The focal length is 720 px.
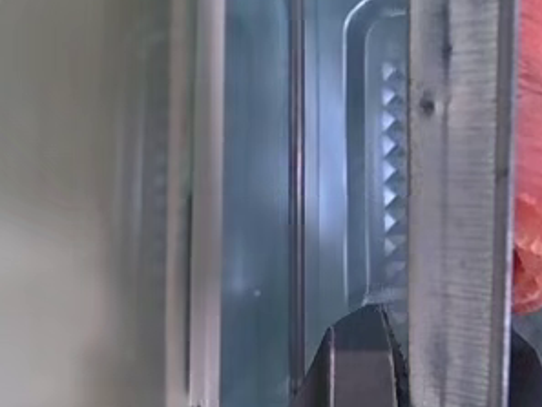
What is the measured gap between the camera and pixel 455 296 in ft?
0.198

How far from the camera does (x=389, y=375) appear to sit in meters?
0.071

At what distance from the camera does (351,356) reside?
74 mm

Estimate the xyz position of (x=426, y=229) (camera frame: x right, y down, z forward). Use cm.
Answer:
(1.4, 0.2, 6.3)

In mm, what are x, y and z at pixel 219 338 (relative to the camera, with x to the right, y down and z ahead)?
(-14, 38, 199)

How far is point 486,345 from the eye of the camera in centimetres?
5.9

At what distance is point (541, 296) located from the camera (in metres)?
0.086

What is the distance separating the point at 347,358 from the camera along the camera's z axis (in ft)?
0.243

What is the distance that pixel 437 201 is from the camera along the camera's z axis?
0.062m

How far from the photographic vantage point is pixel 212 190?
19.9cm

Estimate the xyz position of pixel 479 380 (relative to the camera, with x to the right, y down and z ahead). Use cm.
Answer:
(1.8, 1.5, 5.9)

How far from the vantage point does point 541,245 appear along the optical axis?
0.084 metres
